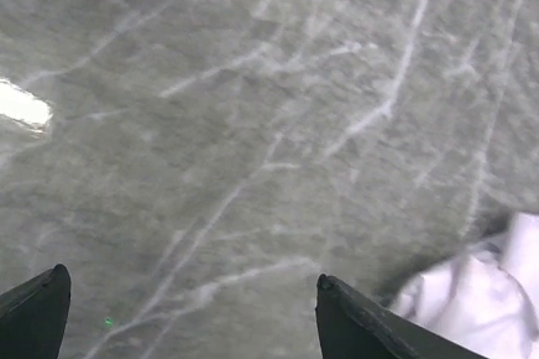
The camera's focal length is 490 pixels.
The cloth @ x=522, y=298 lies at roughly 36.3 centimeters from the camera.
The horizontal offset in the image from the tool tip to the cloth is 24.1 centimeters right.
